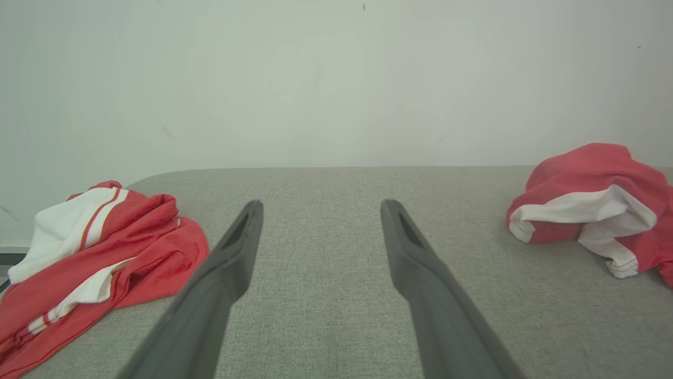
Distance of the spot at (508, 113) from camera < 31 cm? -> nope
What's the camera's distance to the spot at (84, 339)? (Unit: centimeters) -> 20.8 cm
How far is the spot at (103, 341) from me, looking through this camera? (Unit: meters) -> 0.208 m
